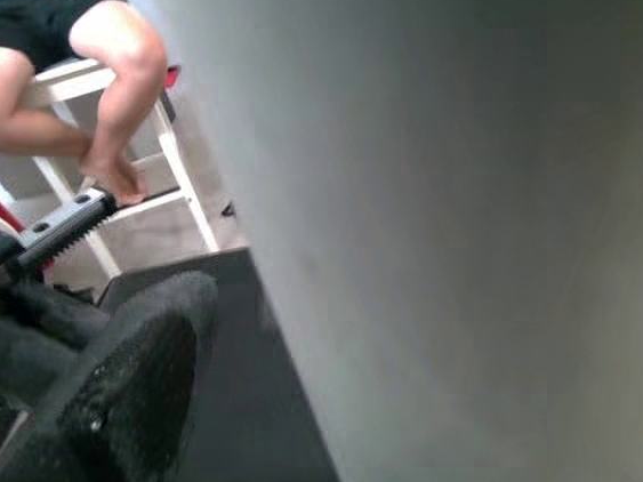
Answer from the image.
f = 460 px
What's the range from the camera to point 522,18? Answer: 6.1 cm
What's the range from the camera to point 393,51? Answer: 6.6 cm
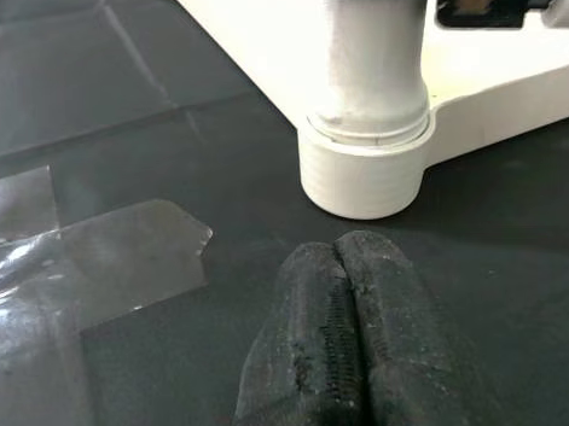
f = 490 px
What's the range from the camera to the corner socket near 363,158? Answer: 16.8 cm
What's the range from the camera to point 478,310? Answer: 16.5 cm
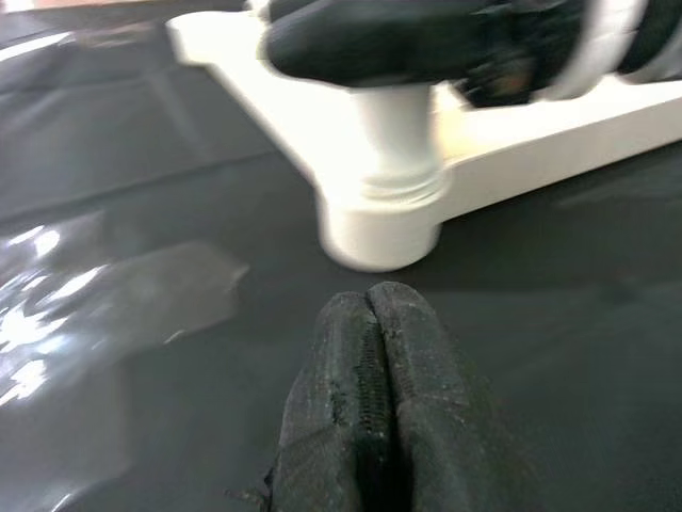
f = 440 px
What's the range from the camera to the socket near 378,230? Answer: 17.2 cm
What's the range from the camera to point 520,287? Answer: 19.0 cm
